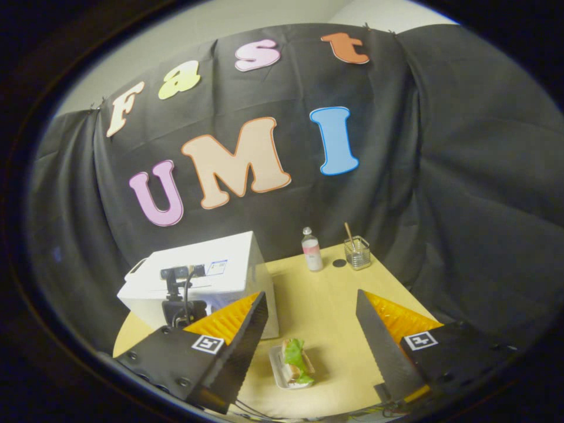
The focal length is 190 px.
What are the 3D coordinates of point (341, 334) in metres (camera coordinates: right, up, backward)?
(0.138, -0.361, -0.373)

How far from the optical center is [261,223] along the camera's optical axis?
75.1 cm

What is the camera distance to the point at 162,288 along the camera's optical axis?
35.6cm

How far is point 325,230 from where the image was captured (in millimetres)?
782

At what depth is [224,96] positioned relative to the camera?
57.6cm

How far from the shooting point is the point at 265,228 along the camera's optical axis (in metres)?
0.759

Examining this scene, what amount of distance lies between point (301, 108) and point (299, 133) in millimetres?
110

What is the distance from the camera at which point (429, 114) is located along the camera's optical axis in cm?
52.9

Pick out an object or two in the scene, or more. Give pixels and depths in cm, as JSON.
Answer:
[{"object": "microwave", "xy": [210, 274], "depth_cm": 39.4}, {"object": "small bottle", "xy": [312, 249], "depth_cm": 65.2}, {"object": "wooden table", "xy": [327, 299], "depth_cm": 52.1}]

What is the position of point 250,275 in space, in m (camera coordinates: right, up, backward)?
(-0.073, -0.158, -0.395)

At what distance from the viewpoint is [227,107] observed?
0.591m

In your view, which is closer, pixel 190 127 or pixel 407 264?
pixel 190 127

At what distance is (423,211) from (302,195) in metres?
0.599

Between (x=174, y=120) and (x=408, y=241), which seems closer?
(x=174, y=120)

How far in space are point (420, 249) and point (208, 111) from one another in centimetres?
122.6

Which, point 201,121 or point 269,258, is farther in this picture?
point 269,258

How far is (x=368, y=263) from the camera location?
2.018 feet

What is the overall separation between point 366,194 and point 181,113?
33.92 inches
